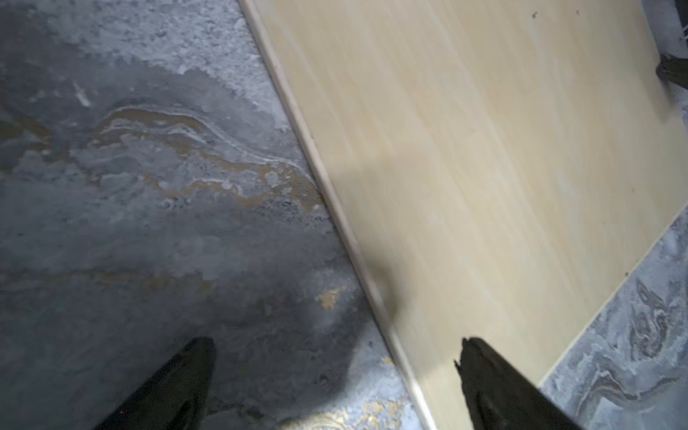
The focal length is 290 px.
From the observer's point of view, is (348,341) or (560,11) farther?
(560,11)

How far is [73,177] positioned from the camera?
0.287 ft

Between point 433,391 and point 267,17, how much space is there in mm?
162

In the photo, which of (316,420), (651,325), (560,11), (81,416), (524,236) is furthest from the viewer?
(651,325)

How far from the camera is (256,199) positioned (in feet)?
0.356

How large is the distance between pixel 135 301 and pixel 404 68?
0.454 feet

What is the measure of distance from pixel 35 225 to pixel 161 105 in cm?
4.9

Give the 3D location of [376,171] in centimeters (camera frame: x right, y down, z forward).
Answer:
(1.4, -1.9, 12.8)

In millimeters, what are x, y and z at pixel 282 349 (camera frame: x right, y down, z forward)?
(-23, 46, 111)

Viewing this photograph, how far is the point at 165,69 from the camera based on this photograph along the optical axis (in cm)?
9.8

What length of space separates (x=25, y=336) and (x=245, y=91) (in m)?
0.095

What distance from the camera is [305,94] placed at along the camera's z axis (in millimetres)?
113

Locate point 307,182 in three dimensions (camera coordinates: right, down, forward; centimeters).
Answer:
(-1.5, -1.3, 11.7)

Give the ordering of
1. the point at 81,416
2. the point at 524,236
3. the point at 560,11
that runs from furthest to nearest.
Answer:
the point at 560,11
the point at 524,236
the point at 81,416

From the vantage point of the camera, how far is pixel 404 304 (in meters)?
0.131

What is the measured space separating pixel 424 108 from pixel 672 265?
0.237m

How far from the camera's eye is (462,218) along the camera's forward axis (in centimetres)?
14.7

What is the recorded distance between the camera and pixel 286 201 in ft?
0.370

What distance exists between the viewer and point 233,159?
10.6 cm

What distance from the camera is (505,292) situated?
0.509 ft

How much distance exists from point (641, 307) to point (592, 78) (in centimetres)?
14.9

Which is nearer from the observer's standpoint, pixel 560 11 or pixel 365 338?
pixel 365 338

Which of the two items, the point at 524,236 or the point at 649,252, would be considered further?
the point at 649,252
